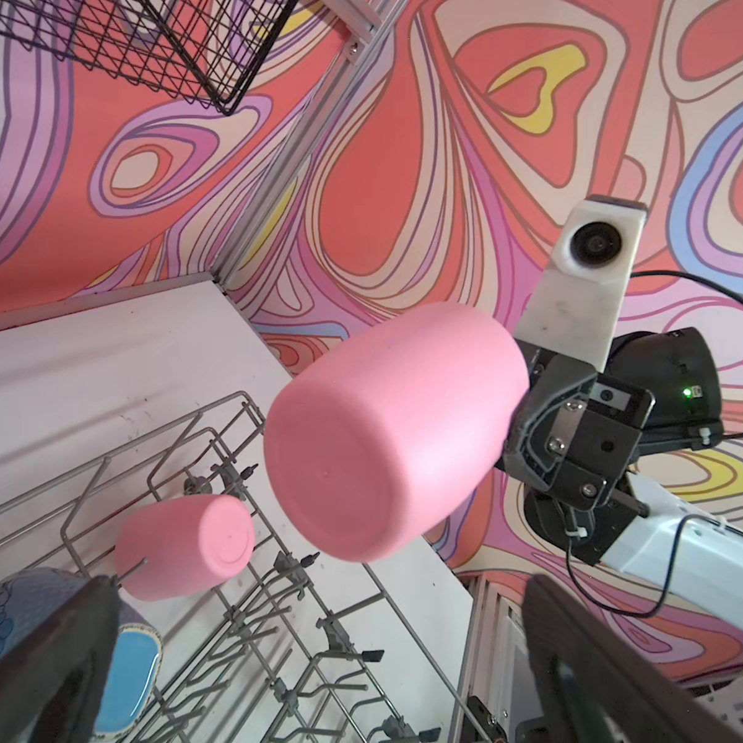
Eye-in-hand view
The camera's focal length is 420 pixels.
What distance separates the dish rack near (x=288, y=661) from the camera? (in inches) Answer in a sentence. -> The range from the camera to the dish rack near (x=288, y=661) is 17.9 in.
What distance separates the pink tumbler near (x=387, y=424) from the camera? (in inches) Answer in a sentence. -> The range from the camera to the pink tumbler near (x=387, y=424) is 4.7 in.
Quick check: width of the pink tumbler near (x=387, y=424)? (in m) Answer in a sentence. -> To grasp the pink tumbler near (x=387, y=424), the gripper must open about 0.063 m.
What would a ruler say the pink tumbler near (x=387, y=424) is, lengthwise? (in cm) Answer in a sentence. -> The span of the pink tumbler near (x=387, y=424) along its longest direction is 11.7 cm.
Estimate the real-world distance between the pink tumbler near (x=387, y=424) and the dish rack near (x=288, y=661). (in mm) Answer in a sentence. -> The dish rack near (x=288, y=661) lies at a distance from the pink tumbler near (x=387, y=424) of about 445 mm.
